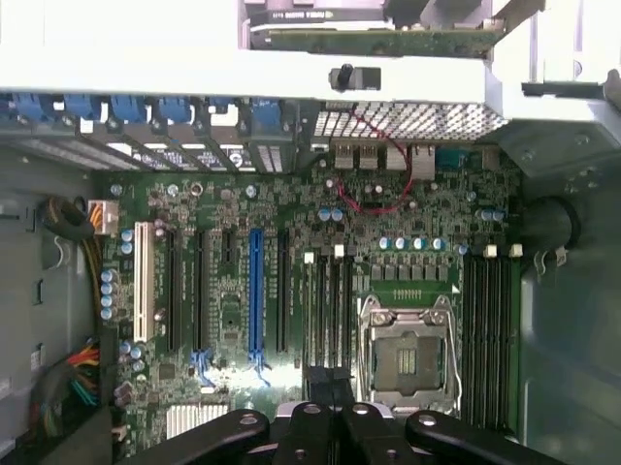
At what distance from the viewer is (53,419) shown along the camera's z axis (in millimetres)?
218

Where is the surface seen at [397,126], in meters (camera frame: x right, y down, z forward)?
(0.053, -0.067, 0.230)

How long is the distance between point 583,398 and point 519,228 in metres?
0.126

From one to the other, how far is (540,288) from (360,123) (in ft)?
0.608

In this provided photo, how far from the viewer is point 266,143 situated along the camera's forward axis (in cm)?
19.1

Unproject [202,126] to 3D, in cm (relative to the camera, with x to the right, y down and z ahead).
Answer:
(-5.1, -5.3, 18.1)

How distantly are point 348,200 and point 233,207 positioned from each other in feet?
0.288

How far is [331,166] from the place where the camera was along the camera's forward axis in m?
0.290

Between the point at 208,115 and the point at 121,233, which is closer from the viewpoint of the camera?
the point at 208,115

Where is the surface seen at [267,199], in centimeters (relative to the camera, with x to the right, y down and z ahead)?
(-3.2, -2.9, 29.1)

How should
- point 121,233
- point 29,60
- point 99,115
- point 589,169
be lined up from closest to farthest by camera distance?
point 29,60 < point 99,115 < point 589,169 < point 121,233

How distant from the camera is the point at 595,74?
163 mm

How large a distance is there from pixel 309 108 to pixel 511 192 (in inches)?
7.67

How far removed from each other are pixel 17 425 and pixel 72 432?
0.089ft

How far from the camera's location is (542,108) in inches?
6.38

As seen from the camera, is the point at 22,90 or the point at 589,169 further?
the point at 589,169

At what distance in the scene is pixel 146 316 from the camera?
272 mm

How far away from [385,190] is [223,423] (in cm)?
23.4

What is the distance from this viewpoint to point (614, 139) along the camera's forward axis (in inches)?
6.57

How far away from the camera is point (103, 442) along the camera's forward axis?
0.824 ft

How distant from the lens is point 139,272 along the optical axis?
10.73 inches

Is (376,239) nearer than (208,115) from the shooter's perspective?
No

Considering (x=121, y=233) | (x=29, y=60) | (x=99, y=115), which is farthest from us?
(x=121, y=233)
